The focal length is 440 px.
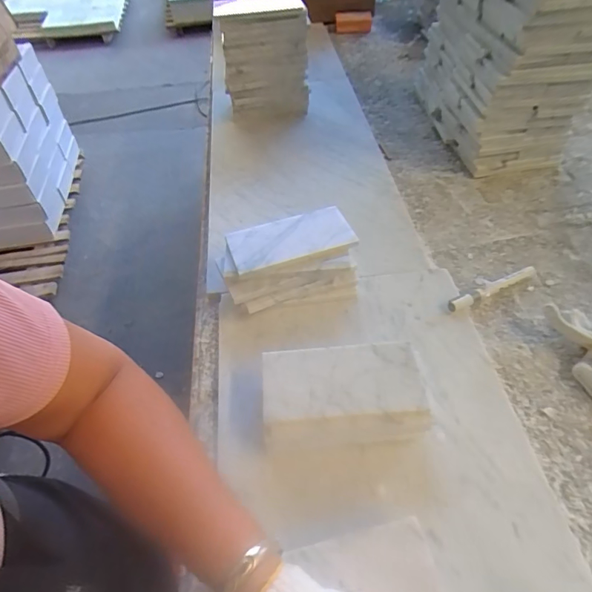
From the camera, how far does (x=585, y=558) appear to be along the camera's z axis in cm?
37.1

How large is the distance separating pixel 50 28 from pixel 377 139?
200.4cm

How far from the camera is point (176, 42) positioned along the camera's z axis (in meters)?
1.99

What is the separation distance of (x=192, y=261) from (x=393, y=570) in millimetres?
1382

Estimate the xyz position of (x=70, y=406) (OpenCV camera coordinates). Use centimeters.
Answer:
(-15.9, 7.8, 31.1)

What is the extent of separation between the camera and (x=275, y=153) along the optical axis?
2.416ft

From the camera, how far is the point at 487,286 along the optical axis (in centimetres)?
54.1

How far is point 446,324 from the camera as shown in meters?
0.53

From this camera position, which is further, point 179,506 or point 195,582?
point 195,582

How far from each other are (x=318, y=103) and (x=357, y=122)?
7.5cm

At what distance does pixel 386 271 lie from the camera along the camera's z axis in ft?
1.90

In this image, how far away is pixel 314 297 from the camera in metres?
0.54

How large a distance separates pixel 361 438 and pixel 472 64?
582 mm

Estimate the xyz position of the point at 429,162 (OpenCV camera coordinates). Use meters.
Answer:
(0.224, -0.224, 0.738)

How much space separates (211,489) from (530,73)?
0.66 m

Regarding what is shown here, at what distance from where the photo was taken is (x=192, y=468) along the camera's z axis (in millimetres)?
306

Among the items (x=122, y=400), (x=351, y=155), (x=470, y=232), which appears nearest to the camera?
(x=122, y=400)

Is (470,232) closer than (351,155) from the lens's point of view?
Yes

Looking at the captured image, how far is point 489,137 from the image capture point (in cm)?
67.2

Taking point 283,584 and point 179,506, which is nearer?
point 283,584

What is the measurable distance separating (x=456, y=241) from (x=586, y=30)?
1.043 feet

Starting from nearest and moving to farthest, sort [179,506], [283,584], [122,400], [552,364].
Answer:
[283,584] → [179,506] → [122,400] → [552,364]

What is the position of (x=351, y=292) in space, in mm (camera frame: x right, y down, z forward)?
(68, -4, 547)
